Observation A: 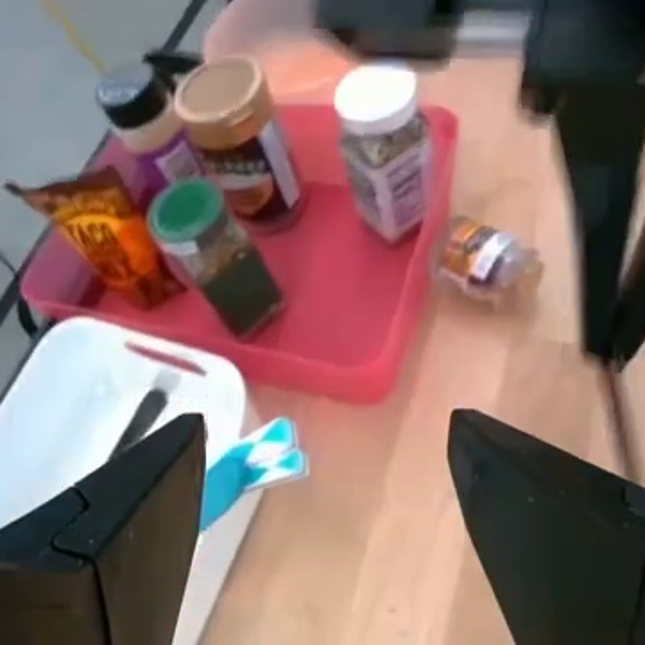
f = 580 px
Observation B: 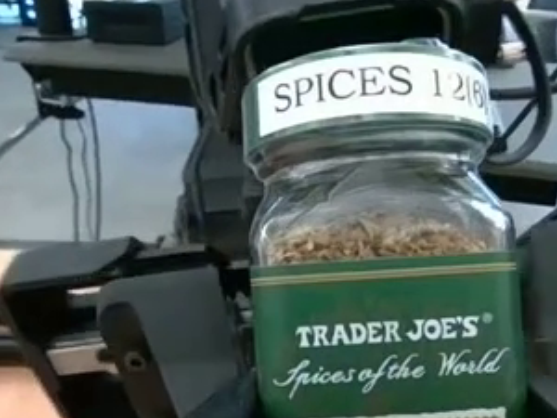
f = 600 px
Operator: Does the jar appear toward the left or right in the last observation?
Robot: right
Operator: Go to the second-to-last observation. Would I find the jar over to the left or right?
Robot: left
